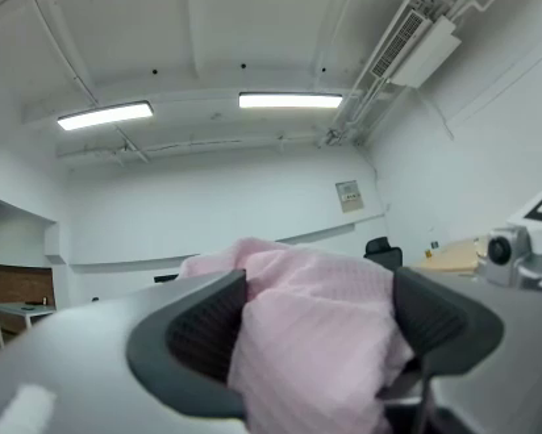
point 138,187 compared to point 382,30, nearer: point 382,30
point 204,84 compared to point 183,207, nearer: point 204,84
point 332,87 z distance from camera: 7.4 ft
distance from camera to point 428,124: 6.4 ft
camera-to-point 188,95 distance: 6.7 ft
